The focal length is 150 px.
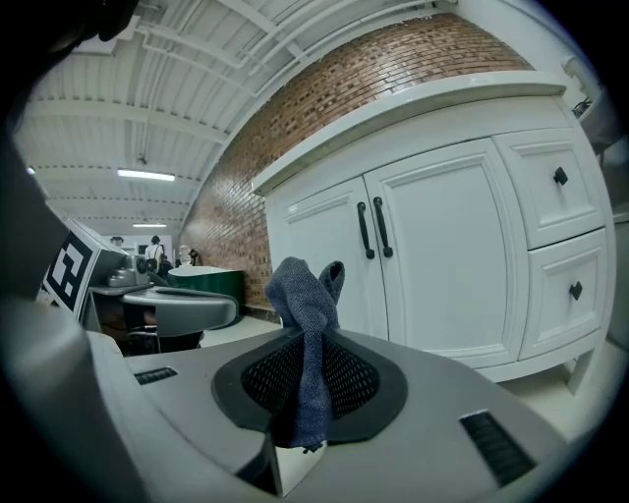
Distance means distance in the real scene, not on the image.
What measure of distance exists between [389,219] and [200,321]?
34.6 cm

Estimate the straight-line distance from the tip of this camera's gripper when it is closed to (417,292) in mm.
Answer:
265

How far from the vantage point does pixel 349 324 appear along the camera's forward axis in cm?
34.9

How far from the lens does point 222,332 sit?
1.087m

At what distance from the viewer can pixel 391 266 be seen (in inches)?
11.34

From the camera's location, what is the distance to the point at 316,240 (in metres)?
0.401

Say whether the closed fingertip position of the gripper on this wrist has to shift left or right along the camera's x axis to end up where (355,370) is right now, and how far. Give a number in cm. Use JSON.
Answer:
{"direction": "right", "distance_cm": 2.9}

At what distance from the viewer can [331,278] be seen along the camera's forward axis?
0.123 meters

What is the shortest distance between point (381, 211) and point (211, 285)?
1436 millimetres

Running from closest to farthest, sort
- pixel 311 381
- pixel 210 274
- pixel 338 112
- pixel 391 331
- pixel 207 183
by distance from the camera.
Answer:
pixel 311 381
pixel 391 331
pixel 338 112
pixel 210 274
pixel 207 183

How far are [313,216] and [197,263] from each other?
12.789 ft

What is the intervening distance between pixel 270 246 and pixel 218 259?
2101 millimetres

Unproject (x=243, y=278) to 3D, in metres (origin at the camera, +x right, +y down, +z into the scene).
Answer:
(-0.790, 0.327, 1.558)

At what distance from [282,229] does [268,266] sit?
0.913 meters

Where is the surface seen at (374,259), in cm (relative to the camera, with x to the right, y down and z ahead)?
(13.4, 2.3, 31.0)

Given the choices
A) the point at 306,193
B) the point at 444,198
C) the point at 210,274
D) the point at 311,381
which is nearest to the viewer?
the point at 311,381

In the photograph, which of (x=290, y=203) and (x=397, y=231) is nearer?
(x=397, y=231)

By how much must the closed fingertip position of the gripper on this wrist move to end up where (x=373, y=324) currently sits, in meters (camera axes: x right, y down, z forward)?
(0.148, 0.123, 0.204)

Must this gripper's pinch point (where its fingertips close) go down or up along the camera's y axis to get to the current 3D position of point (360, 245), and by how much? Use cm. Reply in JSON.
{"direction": "up", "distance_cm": 6.3}

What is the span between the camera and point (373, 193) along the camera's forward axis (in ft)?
0.993

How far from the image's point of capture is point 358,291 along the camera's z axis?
336mm

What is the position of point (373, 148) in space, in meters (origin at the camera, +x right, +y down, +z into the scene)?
(0.140, -0.233, 0.291)

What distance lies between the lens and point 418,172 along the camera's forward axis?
0.242 metres

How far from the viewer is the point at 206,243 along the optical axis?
251.3cm

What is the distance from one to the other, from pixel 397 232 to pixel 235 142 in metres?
2.619

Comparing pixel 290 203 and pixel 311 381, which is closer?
pixel 311 381

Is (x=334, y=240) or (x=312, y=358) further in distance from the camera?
(x=334, y=240)
